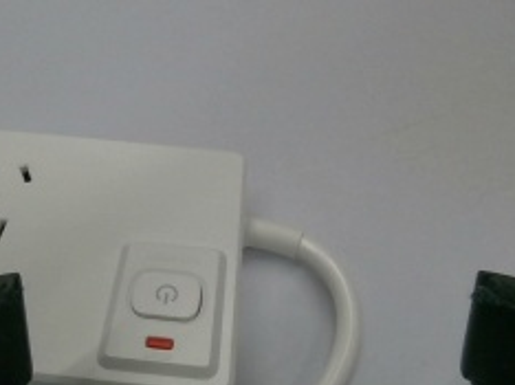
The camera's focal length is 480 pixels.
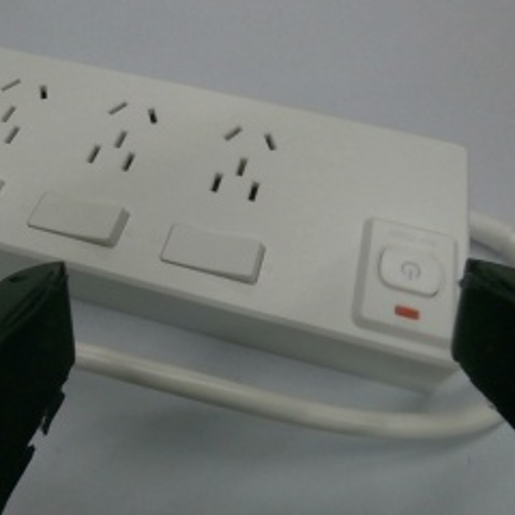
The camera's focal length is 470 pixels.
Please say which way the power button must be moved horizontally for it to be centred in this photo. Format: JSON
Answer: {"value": "left"}
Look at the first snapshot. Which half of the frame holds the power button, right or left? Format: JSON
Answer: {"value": "left"}
